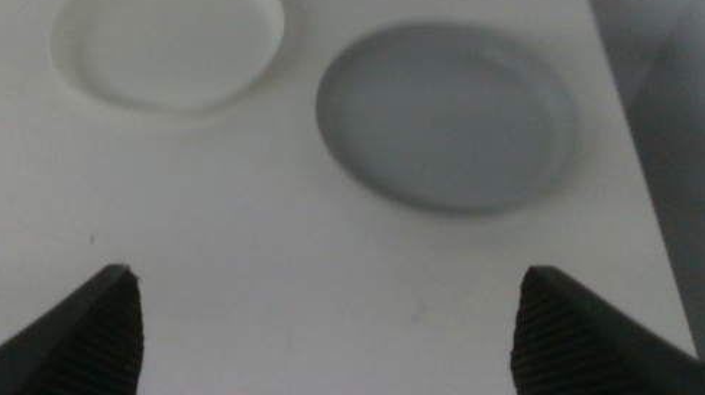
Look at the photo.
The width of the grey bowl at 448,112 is 18.8 cm.
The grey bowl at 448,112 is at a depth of 48.9 cm.
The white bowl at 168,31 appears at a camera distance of 55.9 cm.
